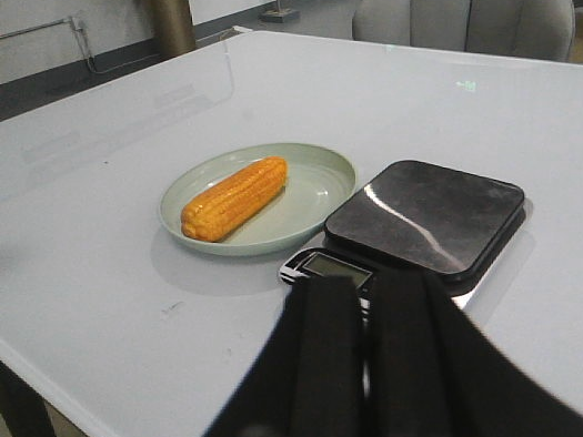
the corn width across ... 1.8 inches
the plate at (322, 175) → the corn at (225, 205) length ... 5.0 inches
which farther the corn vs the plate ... the plate
